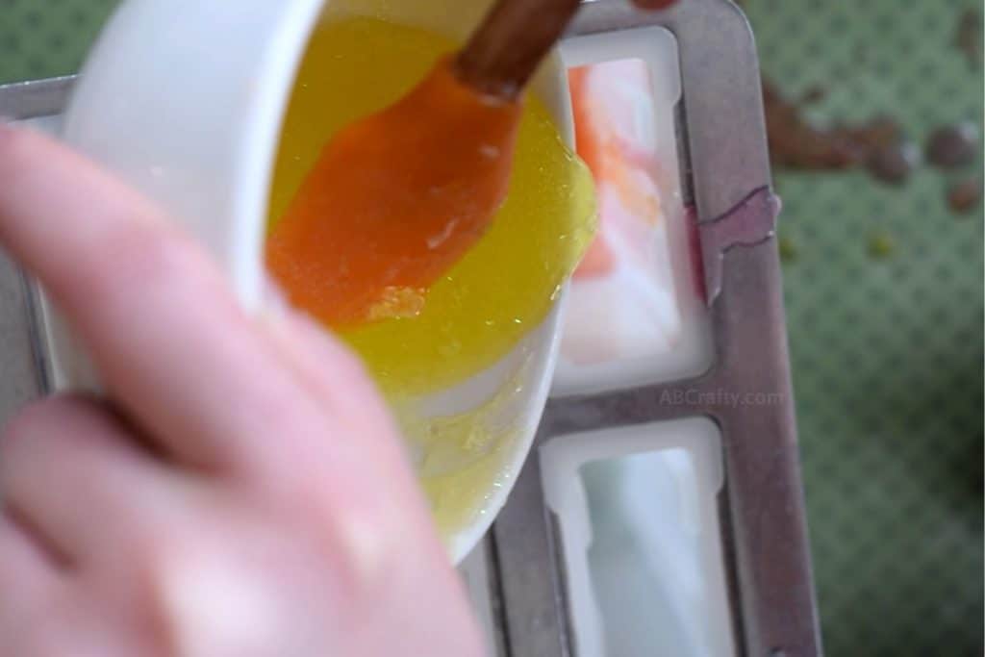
From one end to the other, the orange soap in mold at <626, 222> is roughly 6.9cm.
A gripper closing on the yellow liquid soap at <470, 285> needs an opening of about 6.6cm.
In camera coordinates, the orange soap in mold at <626, 222> has a depth of 36.1cm.
